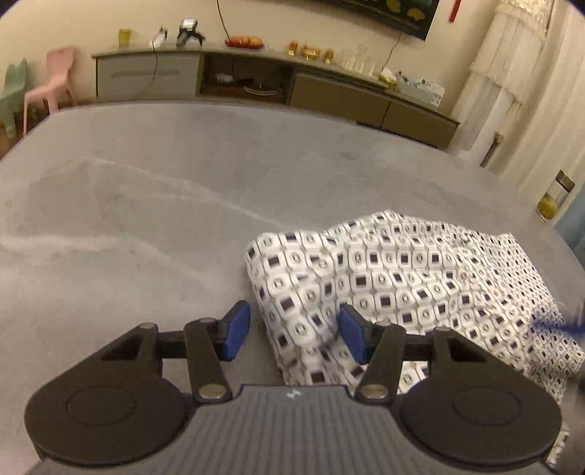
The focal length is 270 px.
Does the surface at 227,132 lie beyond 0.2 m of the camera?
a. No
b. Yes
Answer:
b. Yes
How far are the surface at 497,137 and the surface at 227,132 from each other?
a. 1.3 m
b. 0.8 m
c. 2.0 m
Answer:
c. 2.0 m
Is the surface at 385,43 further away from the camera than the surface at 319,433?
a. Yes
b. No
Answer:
a. Yes
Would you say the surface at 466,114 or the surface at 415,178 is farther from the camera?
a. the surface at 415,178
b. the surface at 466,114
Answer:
b. the surface at 466,114
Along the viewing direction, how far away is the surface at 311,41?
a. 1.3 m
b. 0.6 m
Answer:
a. 1.3 m
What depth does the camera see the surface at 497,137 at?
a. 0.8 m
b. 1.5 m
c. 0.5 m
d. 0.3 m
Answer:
b. 1.5 m
